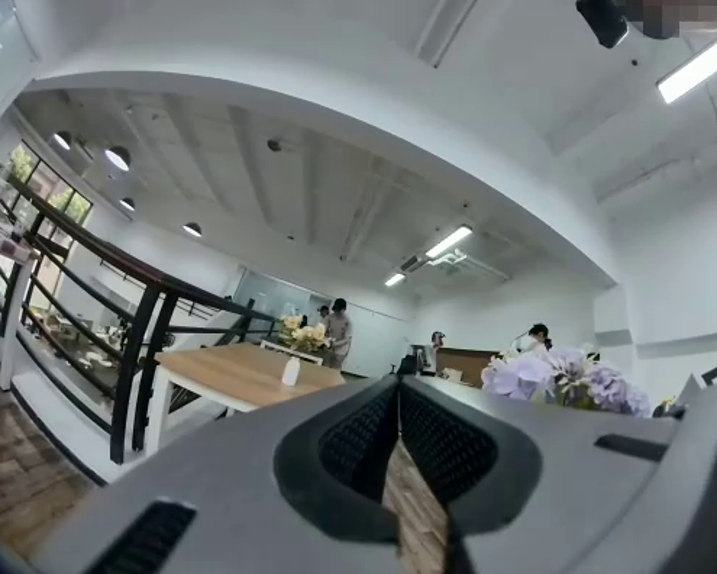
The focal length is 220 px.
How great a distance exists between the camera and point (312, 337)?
37.45 inches

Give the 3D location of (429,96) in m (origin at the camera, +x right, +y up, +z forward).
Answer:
(0.517, 1.517, 1.312)

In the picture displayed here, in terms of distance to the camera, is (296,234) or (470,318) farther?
(296,234)

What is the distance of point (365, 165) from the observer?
3.248 meters

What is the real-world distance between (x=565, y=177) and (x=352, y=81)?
2295 mm

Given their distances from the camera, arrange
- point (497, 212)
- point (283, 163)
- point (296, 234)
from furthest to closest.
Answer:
point (296, 234) > point (283, 163) > point (497, 212)

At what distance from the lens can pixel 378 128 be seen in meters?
1.104

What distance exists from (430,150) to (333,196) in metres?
3.493

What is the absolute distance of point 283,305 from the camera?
711.5 cm

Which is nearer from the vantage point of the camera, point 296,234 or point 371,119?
point 371,119

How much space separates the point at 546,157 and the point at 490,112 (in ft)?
2.541

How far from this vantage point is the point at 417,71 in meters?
1.372

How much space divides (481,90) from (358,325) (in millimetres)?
6519

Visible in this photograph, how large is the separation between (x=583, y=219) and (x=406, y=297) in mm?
6125

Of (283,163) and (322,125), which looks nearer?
(322,125)

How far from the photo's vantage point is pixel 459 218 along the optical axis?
3.402 meters

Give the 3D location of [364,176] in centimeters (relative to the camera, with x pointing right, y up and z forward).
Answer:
(6.2, 185.6, 340.3)

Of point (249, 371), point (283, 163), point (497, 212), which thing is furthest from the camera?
point (283, 163)

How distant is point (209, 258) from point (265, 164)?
14.235 feet

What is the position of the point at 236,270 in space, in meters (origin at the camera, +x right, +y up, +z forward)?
(-3.977, 0.500, 6.813)

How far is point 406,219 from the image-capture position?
166.28 inches

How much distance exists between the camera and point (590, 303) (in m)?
1.968

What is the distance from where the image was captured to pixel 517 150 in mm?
1411
